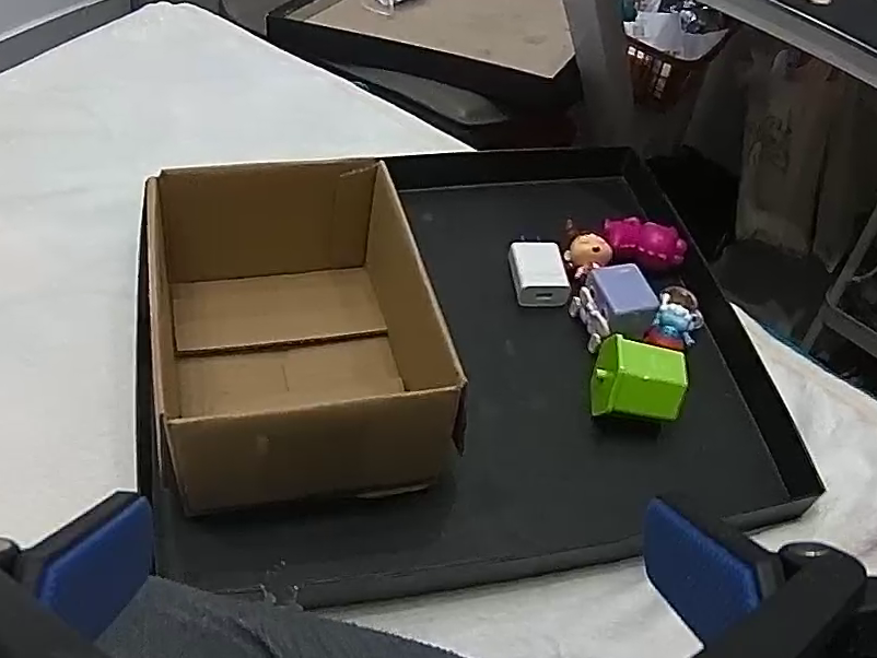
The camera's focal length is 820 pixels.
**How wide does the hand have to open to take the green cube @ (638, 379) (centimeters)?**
6.1 centimeters

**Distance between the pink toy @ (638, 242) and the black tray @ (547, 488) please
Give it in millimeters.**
223 millimeters

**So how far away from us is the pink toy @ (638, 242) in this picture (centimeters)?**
60.6 centimeters

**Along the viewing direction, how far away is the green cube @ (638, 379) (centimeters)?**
49.3 centimeters

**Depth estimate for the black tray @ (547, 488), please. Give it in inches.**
18.9 inches

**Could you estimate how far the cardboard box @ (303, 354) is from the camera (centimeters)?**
52.8 centimeters

